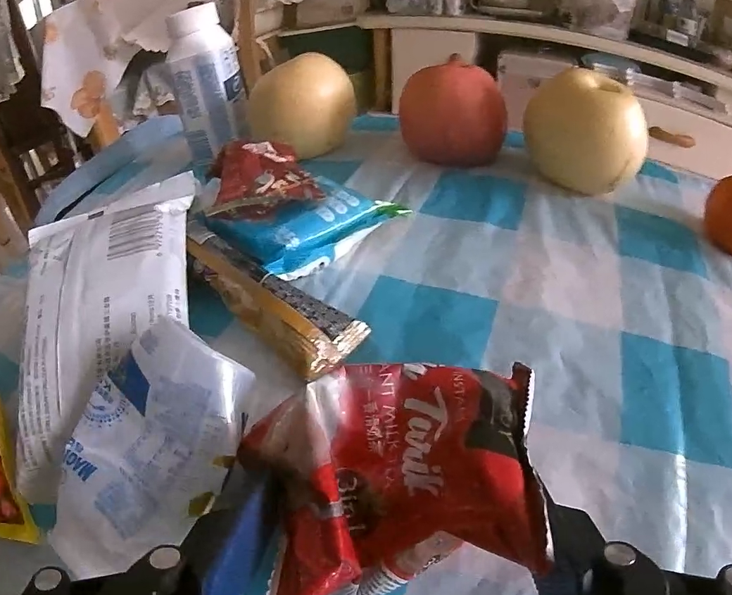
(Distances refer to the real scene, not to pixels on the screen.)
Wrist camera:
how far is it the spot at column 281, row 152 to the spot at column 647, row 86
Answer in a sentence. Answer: From the spot at column 281, row 152 to the spot at column 647, row 86 it is 1.195 m.
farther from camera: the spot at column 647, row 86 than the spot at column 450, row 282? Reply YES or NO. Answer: YES.
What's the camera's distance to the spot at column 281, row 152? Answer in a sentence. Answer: Along the camera's viewing axis, the spot at column 281, row 152 is 0.222 m out.
